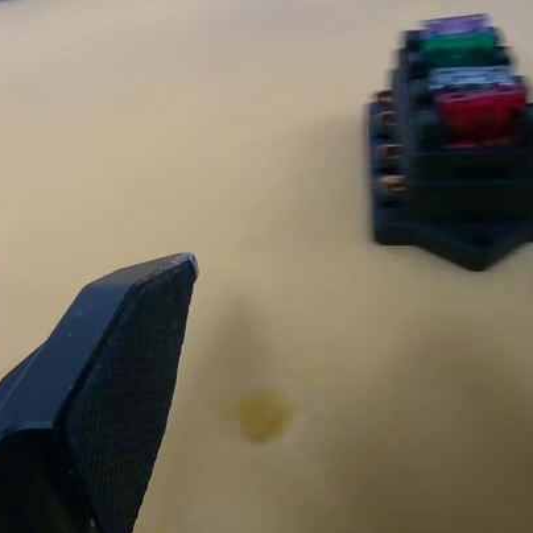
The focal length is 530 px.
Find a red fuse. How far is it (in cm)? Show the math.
Position in the image: (478, 118)
Endpoints: (480, 90), (485, 145)
Size in the image = √((485 − 480)² + (145 − 90)²) = 55 px
True size ≈ 1.3 cm
Depth = focal length × true size / size in the image = 530 × 1.3 / 55 = 12.5 cm
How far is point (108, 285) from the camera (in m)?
0.074
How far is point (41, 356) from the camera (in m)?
0.063
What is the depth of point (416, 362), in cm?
10.5
